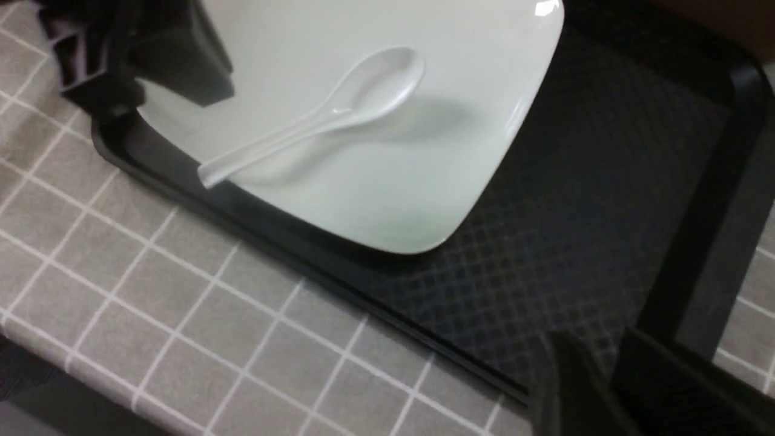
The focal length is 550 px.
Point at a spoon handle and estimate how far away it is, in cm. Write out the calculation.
Pixel: (216, 170)
Edges: (200, 179), (329, 113)
Apparent size = sqrt((329 - 200)**2 + (179 - 113)**2) = 145 px
Physical size ~ 9.5 cm
Depth = focal length * physical size / apparent size = 550 * 9.5 / 145 = 36.0 cm
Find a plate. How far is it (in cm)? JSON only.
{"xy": [383, 180], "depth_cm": 36.7}
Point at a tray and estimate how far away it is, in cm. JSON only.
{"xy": [601, 244], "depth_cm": 36.9}
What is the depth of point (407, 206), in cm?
36.1
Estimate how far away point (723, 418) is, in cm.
8.2
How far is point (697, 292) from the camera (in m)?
0.333
